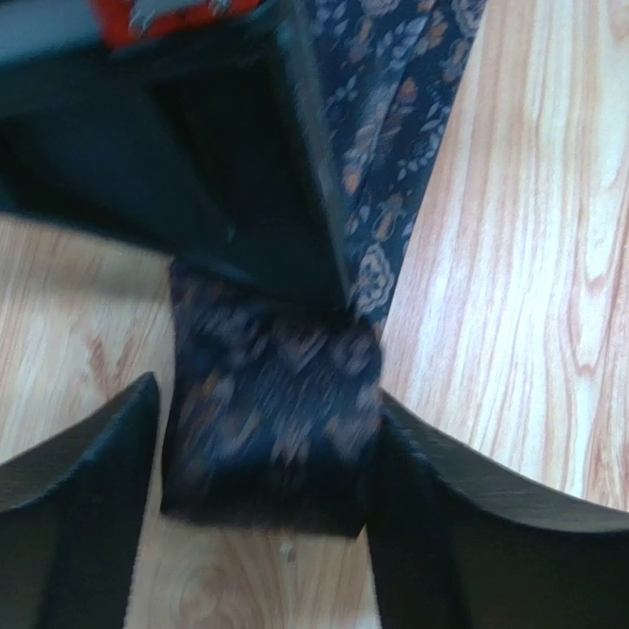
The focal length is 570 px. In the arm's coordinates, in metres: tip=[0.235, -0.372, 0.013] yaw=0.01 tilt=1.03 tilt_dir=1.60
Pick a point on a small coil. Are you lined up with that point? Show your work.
Small coil: pixel (269, 419)
Where the gripper would land if lowered straight down: (255, 392)
Error right in the picture ~ 0.004 m
Error up in the picture ~ -0.006 m
Picture right, in the arm's axes = (cos(yaw), sin(yaw)) = (cos(0.01), sin(0.01)) = (1.000, 0.010)
Picture up, in the arm's axes = (-sin(yaw), cos(yaw)) = (-0.010, 1.000)
Move = error right * picture right + error up * picture up = 0.004 * (1.000, 0.010) + (-0.006) * (-0.010, 1.000) = (0.004, -0.006) m
New position = tip + move = (0.235, -0.372) + (0.004, -0.006) = (0.239, -0.378) m
Length of the move = sqrt(0.004**2 + (-0.006)**2) = 0.007 m
Lined up (within 0.02 m)? 0.007 < 0.02, so yes
